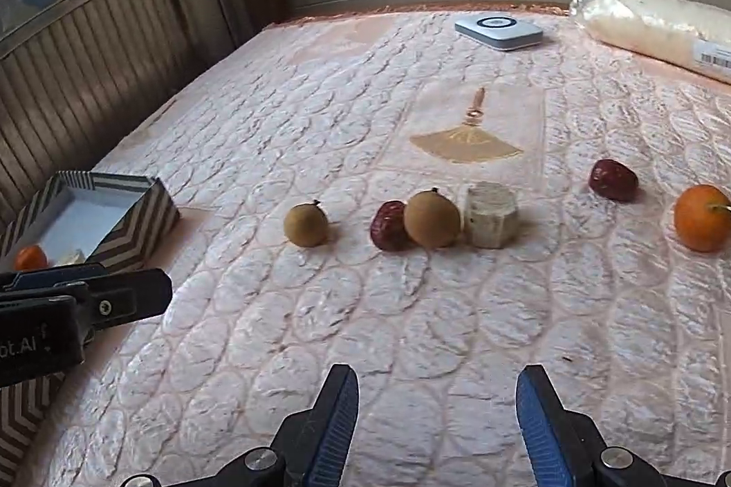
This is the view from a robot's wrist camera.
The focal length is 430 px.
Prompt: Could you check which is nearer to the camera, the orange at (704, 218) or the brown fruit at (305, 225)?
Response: The orange, by the look of it.

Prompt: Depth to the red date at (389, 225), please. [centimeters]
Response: I'd say 21 cm.

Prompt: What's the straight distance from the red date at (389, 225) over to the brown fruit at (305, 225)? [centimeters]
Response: About 4 cm.

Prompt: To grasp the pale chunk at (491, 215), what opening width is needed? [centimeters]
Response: Roughly 3 cm.

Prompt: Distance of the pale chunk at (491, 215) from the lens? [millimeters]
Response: It's 195 mm away.

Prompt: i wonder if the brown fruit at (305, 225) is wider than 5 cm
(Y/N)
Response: N

